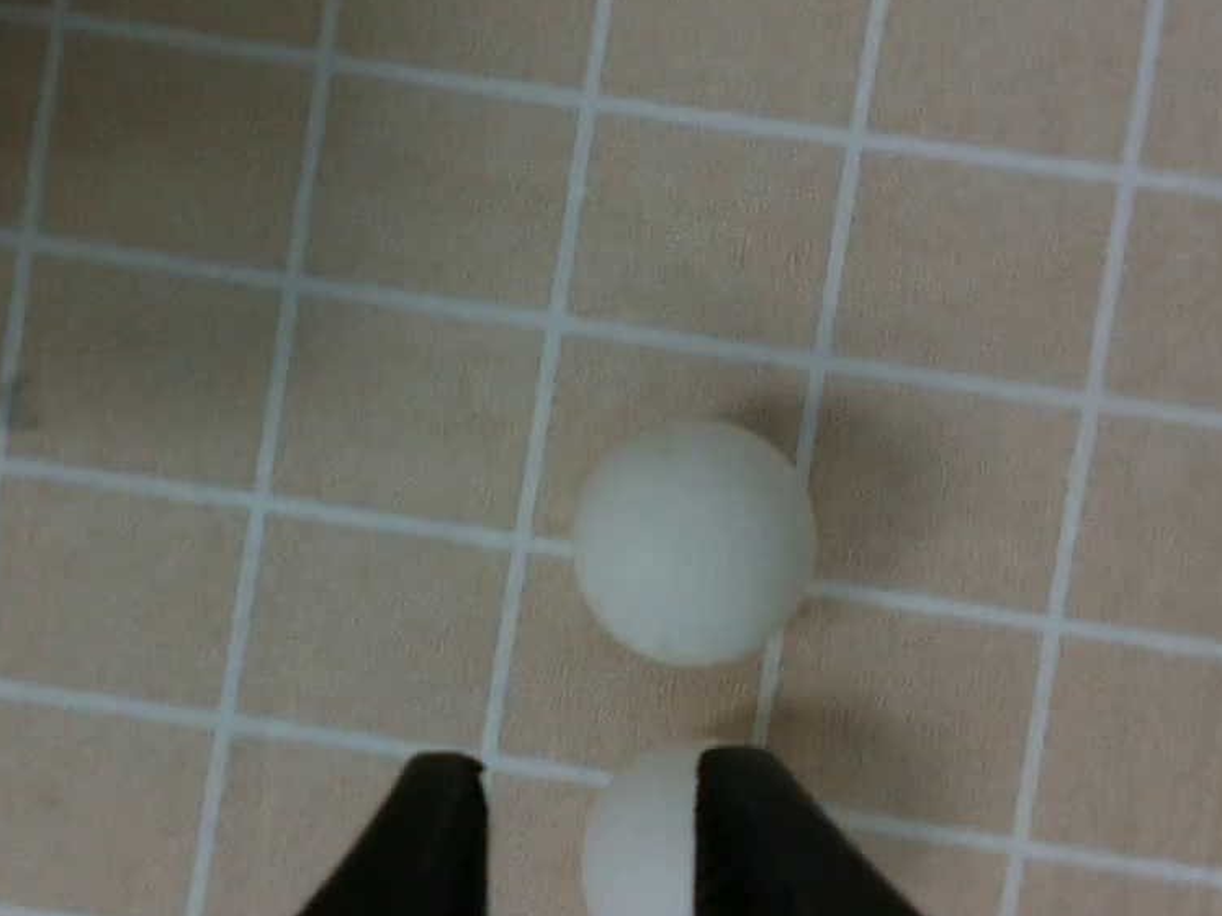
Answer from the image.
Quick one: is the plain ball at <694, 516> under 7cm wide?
yes
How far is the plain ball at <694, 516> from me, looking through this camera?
23.3cm
